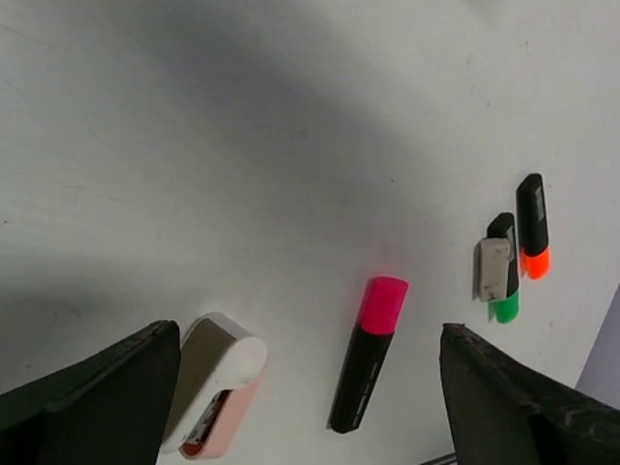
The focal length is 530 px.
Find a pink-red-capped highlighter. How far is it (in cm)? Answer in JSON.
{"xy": [385, 292], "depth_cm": 32.0}
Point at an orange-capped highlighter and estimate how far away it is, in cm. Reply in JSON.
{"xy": [530, 193], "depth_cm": 42.1}
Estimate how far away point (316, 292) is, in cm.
29.2
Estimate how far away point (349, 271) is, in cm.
30.5
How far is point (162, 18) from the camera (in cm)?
18.2
